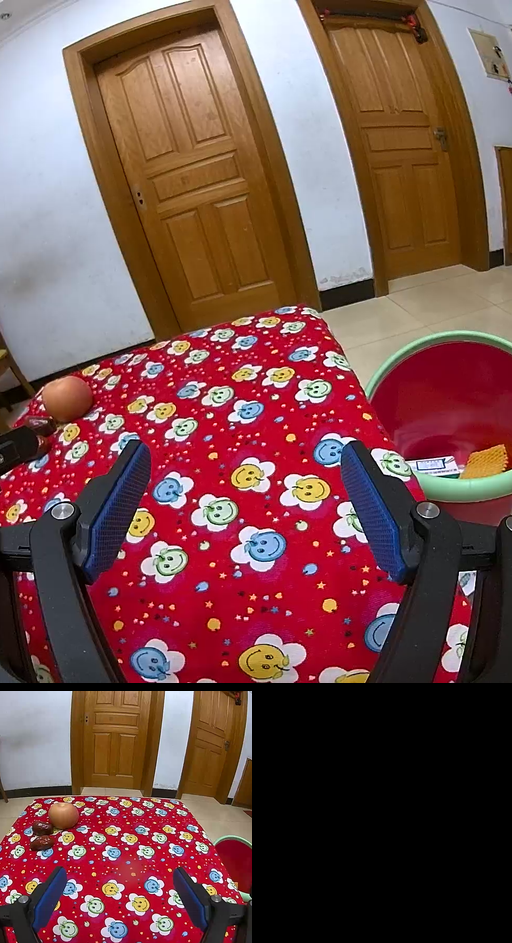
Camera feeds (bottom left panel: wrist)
Estimate depth: the red smiley-flower tablecloth seen at (x=122, y=851). Answer in millimetres.
308
is pixel (x=96, y=701) further away than 2000 millimeters from cam
Write 1 for yes and 0 for no.
0
The apple seen at (x=64, y=815) and the green-rimmed red bin seen at (x=241, y=861): distance in millimetres?
599
Depth estimate for the apple seen at (x=64, y=815), please. Answer in millimetres.
329
Checking: how far is the wooden door seen at (x=115, y=728) from pixel (x=96, y=701) in millimetres?
426
How far is it from pixel (x=145, y=711) over to the red smiley-flower tablecloth seen at (x=122, y=851) in millimetres?
1798
distance from camera to the wooden door seen at (x=115, y=728) in millimetres?
1573
distance pixel (x=104, y=904) and pixel (x=142, y=773)
Answer in millimetres.
1865
